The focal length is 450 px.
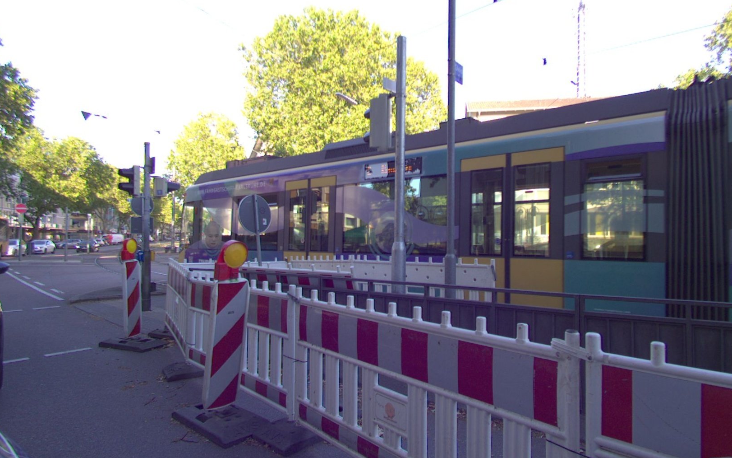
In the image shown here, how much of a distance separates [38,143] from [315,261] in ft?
239

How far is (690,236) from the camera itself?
4920 mm

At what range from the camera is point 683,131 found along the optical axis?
5.09 m

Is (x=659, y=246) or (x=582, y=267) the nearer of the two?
(x=659, y=246)

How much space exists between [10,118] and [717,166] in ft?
146

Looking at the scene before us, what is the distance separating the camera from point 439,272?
20.0 ft

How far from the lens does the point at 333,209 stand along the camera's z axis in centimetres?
860

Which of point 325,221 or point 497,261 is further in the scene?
point 325,221

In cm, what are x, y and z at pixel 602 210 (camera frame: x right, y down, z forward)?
(290, -22, 548)

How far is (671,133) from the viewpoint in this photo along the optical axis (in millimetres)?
5175

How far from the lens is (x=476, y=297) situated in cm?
573

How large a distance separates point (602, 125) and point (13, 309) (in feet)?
38.4

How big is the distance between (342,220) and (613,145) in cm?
460

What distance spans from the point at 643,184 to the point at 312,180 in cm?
575

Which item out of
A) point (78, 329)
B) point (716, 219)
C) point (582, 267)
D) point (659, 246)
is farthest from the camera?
point (78, 329)

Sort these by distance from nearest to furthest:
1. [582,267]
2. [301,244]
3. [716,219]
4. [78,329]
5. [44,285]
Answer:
[716,219] → [582,267] → [78,329] → [301,244] → [44,285]

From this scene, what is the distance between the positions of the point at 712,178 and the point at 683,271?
1.03 metres

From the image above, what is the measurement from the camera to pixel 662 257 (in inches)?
202

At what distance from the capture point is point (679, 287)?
5035mm

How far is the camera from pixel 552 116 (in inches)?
243

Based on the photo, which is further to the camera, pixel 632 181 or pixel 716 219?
pixel 632 181

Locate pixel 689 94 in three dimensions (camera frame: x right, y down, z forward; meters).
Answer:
(3.76, -1.52, 5.19)

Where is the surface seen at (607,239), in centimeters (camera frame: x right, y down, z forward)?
(298, 13, 551)
